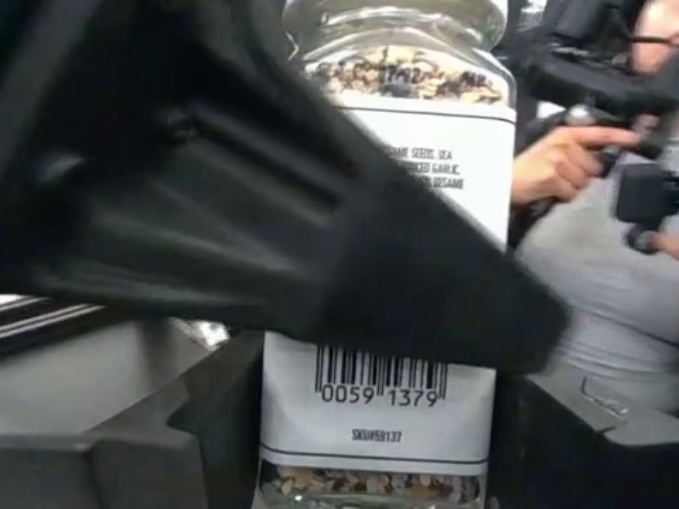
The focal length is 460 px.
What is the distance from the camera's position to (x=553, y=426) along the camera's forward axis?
71mm

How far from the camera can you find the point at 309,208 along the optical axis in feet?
0.21

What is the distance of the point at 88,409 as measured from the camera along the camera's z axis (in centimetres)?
37.0

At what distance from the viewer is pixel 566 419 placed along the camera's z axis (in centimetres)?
6.8

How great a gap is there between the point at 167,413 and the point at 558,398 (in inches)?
2.26

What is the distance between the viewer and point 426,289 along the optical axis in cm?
6.6

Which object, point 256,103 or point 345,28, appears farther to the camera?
point 345,28

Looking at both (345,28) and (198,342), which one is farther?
(198,342)

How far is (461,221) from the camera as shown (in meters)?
0.07

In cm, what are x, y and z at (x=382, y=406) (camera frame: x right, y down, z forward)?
(0.8, 2.7, 8.1)

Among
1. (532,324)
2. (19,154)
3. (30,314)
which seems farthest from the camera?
(30,314)

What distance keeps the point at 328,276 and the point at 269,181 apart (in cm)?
1.6

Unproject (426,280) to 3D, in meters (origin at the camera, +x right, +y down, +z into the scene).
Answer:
(0.012, 0.004, 0.066)

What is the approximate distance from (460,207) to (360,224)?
0.086 ft

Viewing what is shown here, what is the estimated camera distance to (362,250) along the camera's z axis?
0.208ft

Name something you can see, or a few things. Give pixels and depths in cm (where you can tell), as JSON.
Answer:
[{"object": "person", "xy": [600, 269]}, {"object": "barcode", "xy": [379, 389], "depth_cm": 8.1}]

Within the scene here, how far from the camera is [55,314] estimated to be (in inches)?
18.56
